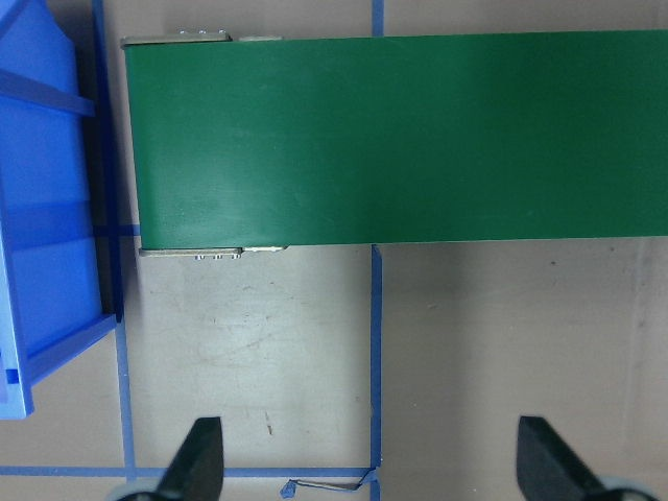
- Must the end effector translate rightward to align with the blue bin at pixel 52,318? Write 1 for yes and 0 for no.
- 0
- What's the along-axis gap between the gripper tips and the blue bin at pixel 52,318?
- Approximately 20.4 cm
